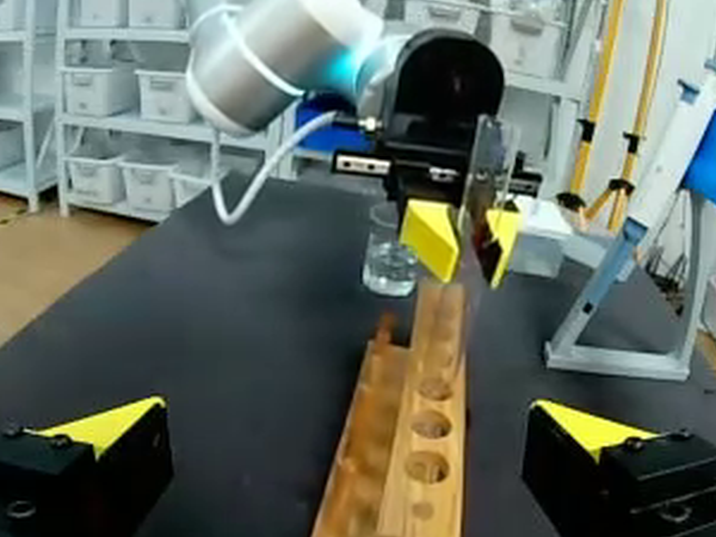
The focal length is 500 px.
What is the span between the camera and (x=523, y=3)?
1522 mm

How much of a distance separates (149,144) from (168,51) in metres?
0.506

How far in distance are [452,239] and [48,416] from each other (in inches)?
12.02

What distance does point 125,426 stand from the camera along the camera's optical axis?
0.271 feet

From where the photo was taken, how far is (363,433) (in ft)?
1.093

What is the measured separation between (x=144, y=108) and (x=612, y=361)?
7.031 feet

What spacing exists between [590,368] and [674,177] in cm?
20.4

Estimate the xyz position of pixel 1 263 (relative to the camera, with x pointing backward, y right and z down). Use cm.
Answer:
(-181.8, -156.8, 0.8)

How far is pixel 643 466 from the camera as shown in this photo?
0.068 m

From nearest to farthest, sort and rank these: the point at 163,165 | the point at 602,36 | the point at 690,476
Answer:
the point at 690,476, the point at 602,36, the point at 163,165

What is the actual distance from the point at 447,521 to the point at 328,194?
0.662m

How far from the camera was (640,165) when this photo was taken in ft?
7.338

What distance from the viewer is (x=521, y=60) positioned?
1702mm

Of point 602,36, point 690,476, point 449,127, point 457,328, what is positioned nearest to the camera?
point 690,476

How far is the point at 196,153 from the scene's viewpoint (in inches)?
91.42

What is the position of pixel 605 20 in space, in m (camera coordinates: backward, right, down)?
(-1.545, 0.927, -0.905)

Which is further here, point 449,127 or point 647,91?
point 647,91

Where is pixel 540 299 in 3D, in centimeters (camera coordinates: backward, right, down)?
(-56.8, 21.5, 3.9)

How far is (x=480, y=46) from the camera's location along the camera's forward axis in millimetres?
277

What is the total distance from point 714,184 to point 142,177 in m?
2.221

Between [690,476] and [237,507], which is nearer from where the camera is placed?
[690,476]

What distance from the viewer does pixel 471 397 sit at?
403 mm
